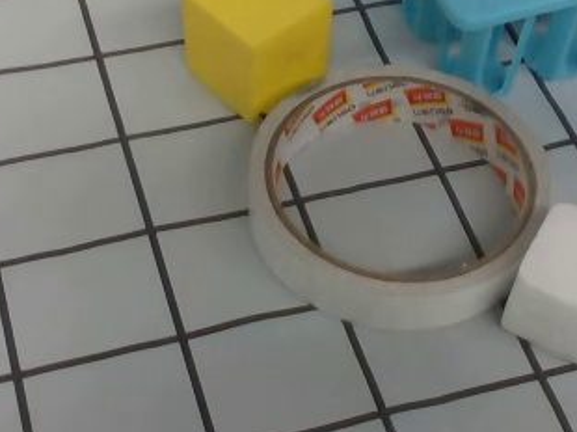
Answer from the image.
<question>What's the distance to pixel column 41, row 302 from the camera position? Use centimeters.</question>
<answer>about 34.8 cm</answer>
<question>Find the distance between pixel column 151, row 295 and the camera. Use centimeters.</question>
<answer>about 35.1 cm</answer>
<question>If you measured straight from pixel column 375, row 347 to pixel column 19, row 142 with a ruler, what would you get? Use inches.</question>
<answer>about 5.7 in</answer>
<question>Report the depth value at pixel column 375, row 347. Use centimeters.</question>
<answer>about 34.1 cm</answer>
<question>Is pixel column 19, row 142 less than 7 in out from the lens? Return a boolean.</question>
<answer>false</answer>
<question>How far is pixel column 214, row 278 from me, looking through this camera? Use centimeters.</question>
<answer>about 35.6 cm</answer>
